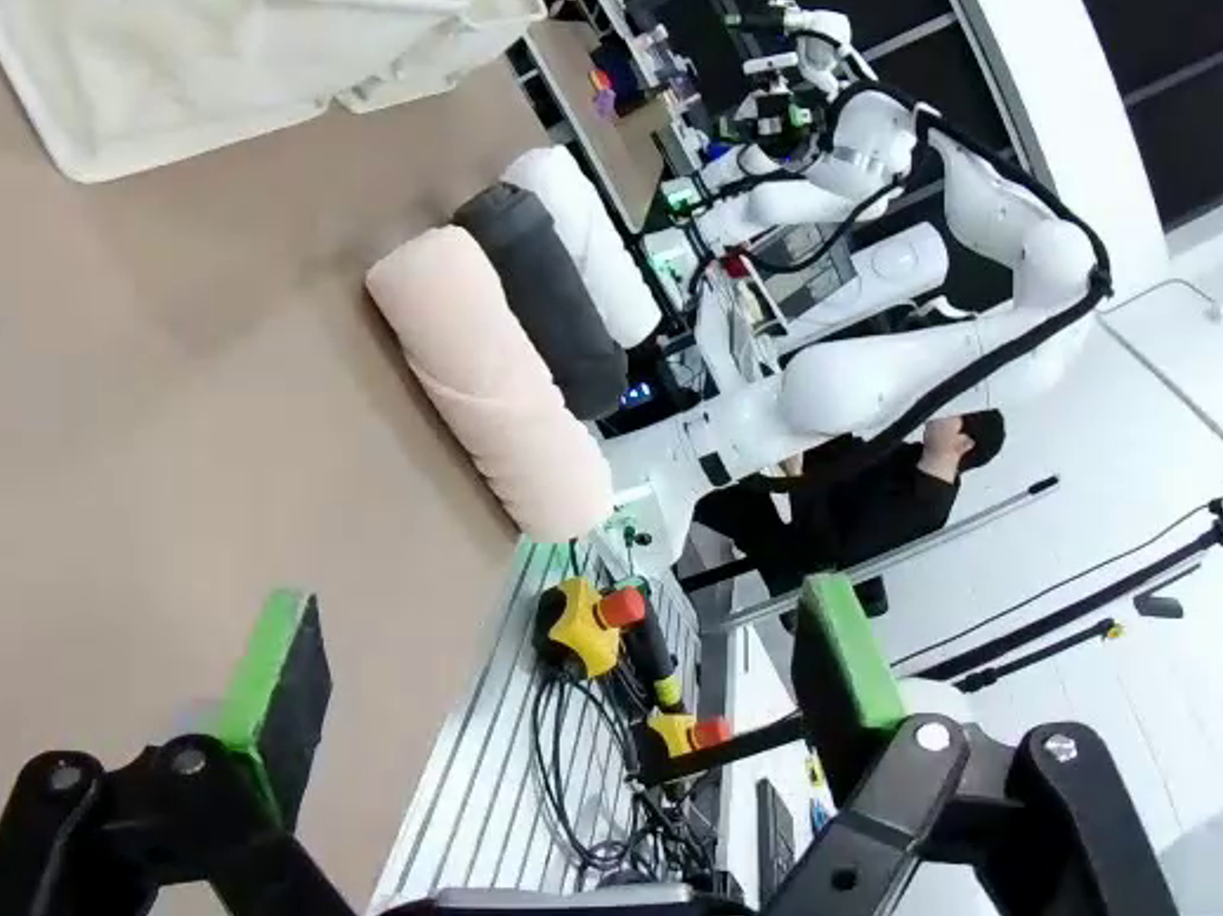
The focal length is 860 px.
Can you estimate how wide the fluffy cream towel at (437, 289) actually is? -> 7.3 cm
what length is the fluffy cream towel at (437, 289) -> 21.4 cm
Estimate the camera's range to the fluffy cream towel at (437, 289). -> 50.6 cm
